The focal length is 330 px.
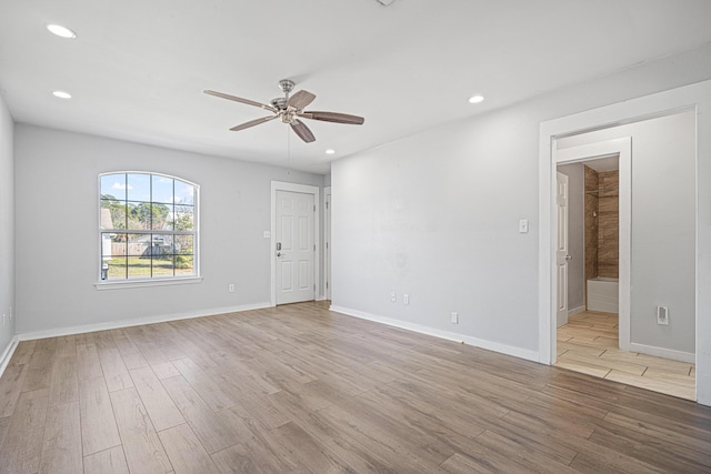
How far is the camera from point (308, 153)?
525 cm

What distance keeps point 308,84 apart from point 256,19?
0.87 metres

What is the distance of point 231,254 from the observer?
560 centimetres

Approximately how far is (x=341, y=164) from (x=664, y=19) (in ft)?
13.5

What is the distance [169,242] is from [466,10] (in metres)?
4.87

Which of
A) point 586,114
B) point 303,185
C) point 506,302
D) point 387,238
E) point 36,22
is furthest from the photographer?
point 303,185

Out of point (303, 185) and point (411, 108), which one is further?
point (303, 185)

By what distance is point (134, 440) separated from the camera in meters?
1.96

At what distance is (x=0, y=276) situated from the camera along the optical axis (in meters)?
3.04

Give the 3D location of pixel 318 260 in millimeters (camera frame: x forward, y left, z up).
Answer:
(6770, 756, -474)

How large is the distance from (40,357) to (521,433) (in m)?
4.37

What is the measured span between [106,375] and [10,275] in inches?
72.2

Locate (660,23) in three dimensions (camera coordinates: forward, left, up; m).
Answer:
(2.11, -1.93, 1.35)

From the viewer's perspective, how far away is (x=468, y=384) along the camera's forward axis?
271 centimetres

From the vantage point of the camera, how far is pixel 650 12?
6.58 feet

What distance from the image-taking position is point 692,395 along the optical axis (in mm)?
2459

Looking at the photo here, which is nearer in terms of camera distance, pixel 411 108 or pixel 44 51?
pixel 44 51

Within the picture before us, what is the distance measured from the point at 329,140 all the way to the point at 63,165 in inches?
132

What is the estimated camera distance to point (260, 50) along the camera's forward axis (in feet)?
7.80

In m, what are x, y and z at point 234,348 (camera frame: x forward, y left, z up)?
(3.68, 1.33, -1.23)

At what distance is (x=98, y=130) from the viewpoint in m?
4.15

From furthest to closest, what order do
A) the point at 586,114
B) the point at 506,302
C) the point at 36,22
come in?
the point at 506,302 > the point at 586,114 > the point at 36,22

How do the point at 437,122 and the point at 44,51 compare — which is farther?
the point at 437,122
